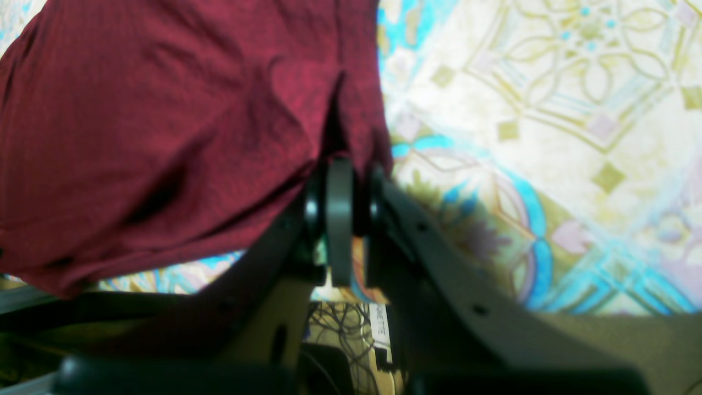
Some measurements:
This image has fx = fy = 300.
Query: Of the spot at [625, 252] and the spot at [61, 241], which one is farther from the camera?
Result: the spot at [61, 241]
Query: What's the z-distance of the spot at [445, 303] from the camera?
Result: 2.4in
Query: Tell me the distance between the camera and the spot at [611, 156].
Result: 3.8in
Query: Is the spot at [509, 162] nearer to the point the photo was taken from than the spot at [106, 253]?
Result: yes
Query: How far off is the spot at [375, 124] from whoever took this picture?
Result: 4.8in
